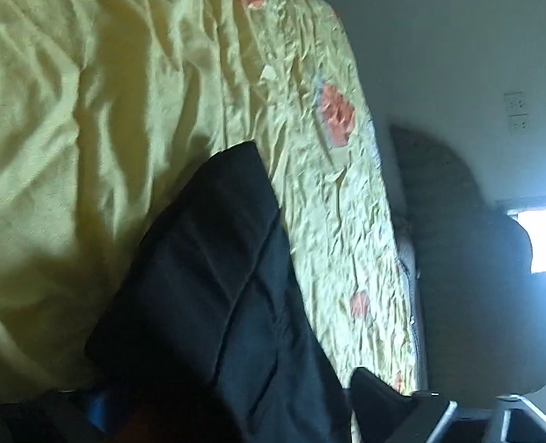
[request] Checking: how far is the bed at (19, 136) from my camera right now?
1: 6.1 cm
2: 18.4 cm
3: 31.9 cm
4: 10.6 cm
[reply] 4
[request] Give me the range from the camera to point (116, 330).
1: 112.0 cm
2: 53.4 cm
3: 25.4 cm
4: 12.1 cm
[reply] 4
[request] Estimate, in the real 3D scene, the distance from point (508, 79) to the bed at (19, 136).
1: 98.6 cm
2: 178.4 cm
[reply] 2
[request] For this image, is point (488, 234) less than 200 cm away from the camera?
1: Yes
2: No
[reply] 1
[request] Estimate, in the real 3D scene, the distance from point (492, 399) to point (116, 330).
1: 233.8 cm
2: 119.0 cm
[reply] 1
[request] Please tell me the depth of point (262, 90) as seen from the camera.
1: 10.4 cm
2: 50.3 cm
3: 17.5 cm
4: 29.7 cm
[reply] 4
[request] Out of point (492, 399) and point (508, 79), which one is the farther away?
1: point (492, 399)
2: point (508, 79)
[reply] 1
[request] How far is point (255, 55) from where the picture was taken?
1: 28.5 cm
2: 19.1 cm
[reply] 1
